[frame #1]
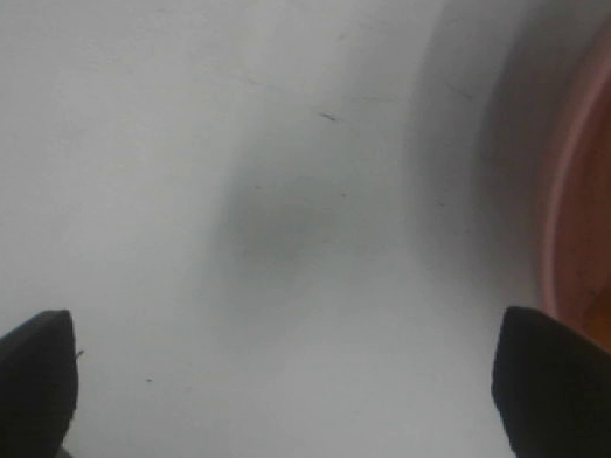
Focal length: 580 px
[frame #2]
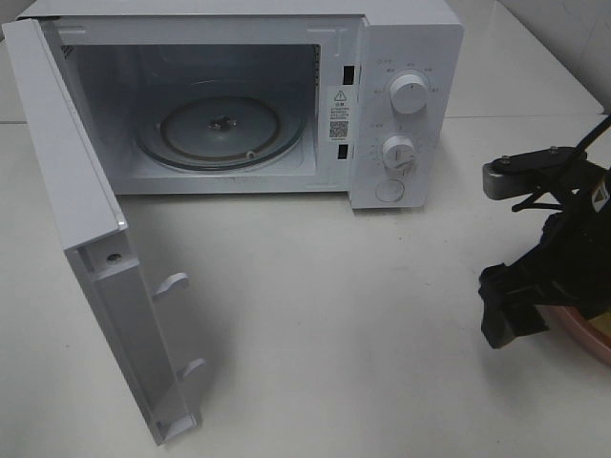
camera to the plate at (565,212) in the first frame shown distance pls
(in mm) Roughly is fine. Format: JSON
{"estimate_mm": 188}

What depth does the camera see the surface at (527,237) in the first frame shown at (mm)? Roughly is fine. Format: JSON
{"estimate_mm": 203}

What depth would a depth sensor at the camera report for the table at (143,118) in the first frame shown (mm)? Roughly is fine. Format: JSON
{"estimate_mm": 191}

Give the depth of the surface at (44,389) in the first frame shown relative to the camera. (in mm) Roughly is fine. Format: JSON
{"estimate_mm": 104}

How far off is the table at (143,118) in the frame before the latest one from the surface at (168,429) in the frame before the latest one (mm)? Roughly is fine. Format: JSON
{"estimate_mm": 115}

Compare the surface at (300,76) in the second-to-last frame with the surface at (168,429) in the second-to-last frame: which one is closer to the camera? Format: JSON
{"estimate": "surface at (300,76) in the second-to-last frame"}

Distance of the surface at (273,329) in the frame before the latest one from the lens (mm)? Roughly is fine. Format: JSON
{"estimate_mm": 211}

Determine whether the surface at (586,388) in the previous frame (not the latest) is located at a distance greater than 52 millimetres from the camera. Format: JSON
{"estimate": true}

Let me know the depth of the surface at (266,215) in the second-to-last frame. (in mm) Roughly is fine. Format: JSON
{"estimate_mm": 200}

